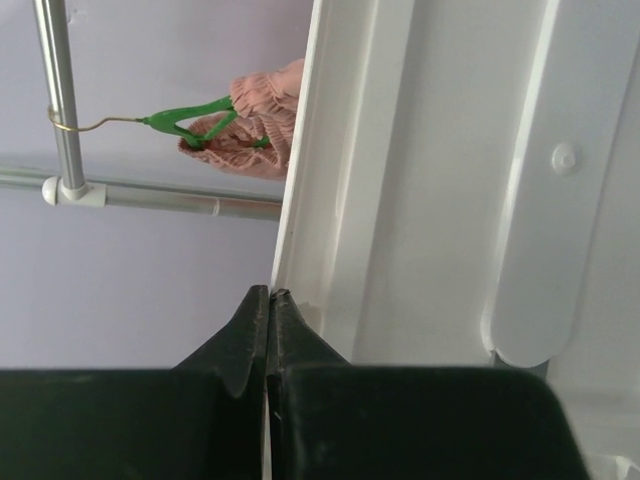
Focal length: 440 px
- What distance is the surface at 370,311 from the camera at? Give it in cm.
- ~15.8 centimeters
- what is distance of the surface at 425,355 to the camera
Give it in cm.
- ~16.5 centimeters
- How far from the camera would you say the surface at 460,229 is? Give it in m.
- ~0.161 meters
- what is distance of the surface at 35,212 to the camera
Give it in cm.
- ~68.3 centimeters
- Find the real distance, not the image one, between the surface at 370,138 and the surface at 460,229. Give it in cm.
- ~4.6 centimeters
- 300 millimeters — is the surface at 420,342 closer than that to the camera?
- Yes
